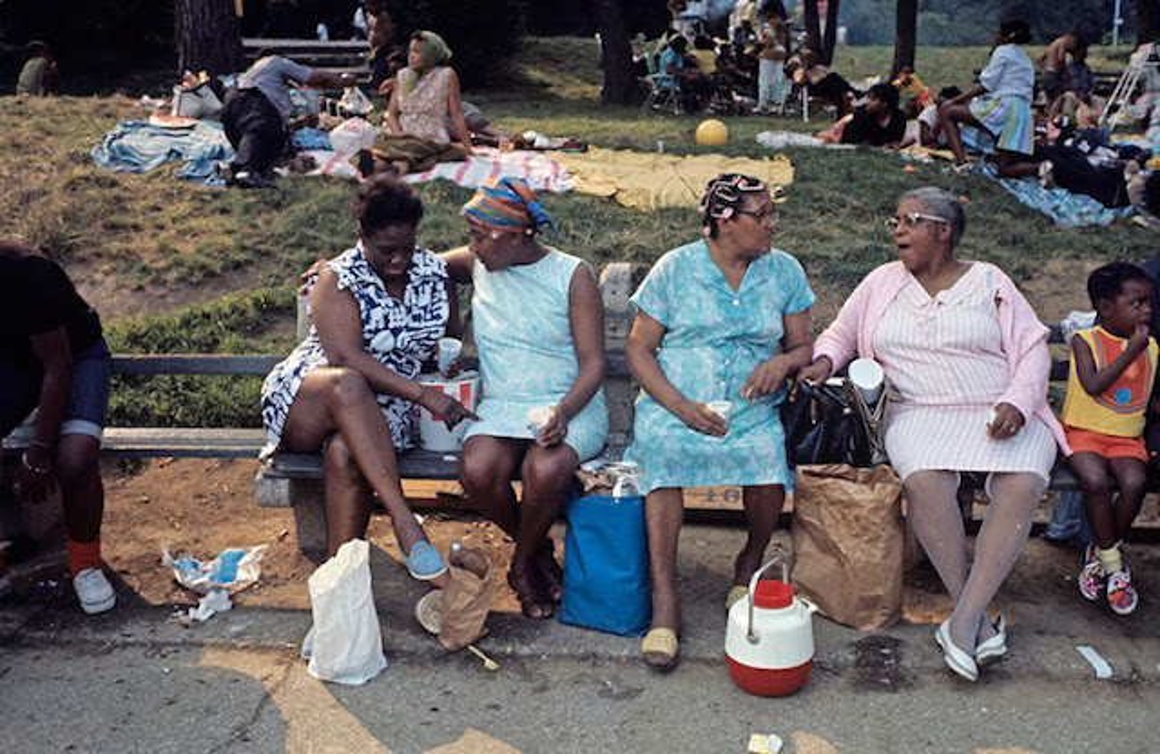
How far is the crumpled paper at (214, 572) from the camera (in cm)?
434.4
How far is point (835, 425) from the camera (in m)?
4.062
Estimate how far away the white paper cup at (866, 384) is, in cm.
402.7
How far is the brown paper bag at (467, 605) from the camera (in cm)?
374.4
